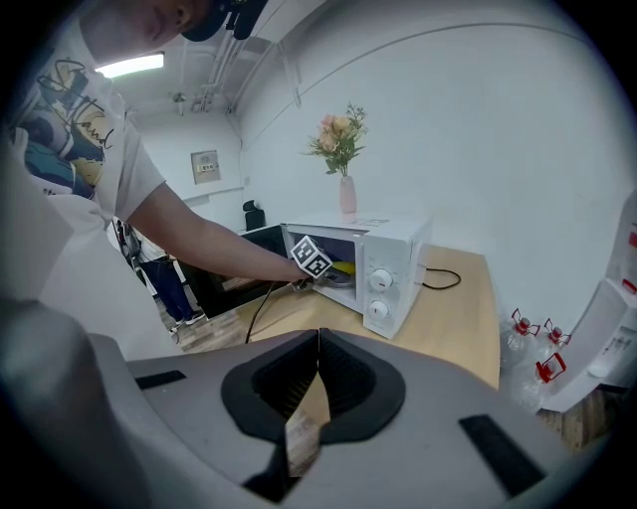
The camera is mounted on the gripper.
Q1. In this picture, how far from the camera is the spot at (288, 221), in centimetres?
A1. 51 centimetres

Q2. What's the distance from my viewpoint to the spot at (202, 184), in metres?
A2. 1.94 metres

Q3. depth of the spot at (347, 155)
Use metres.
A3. 0.41 metres

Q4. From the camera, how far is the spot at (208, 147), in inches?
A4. 72 inches

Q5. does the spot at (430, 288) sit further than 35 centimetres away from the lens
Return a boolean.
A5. true

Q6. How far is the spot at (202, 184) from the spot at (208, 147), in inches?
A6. 25 inches

